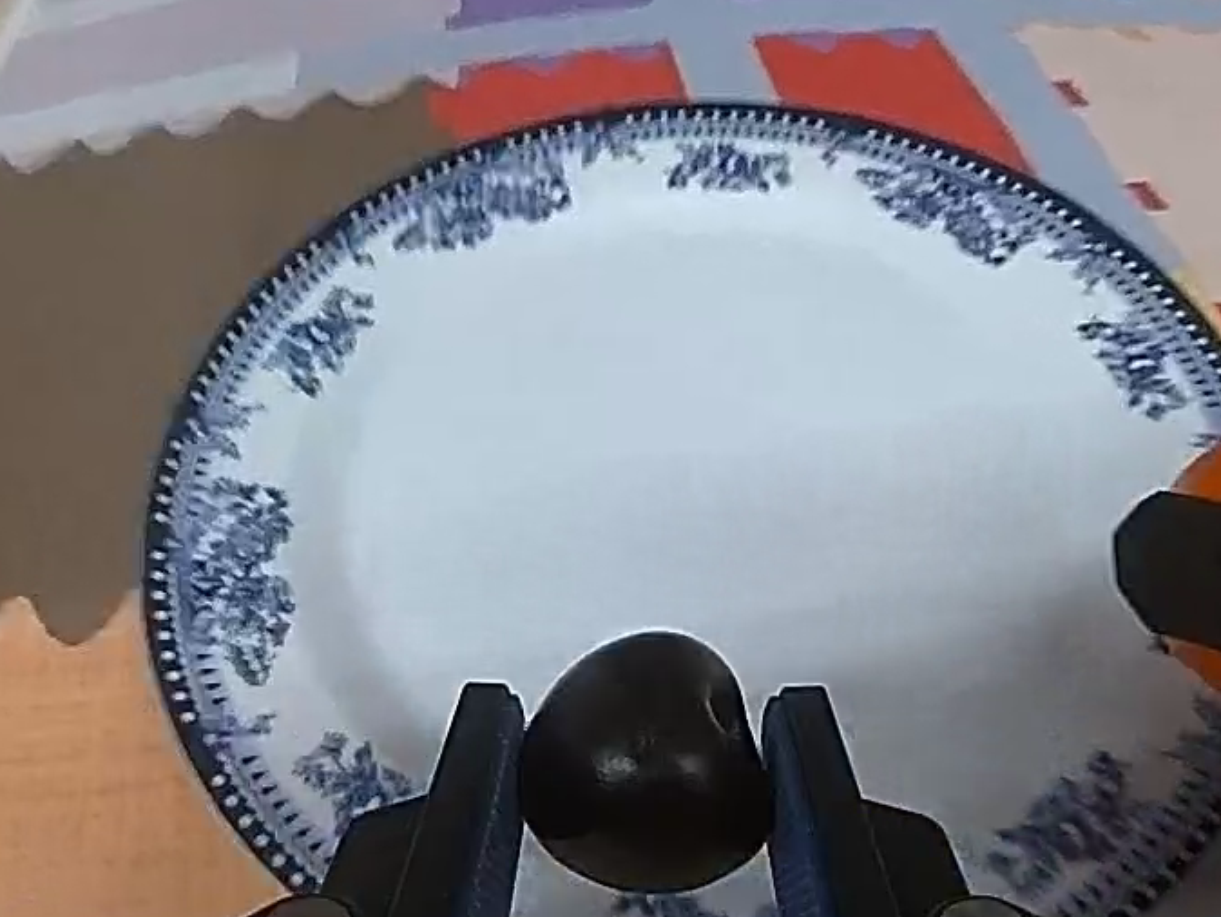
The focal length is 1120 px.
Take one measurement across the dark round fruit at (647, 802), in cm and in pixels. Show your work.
Physical span ≈ 2.8 cm
Edges: (599, 645), (676, 893)
Span in pixels = √((676 − 599)² + (893 − 645)²) = 260 px
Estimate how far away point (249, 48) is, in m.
0.33
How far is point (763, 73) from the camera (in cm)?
31.0
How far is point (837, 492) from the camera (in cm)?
20.8
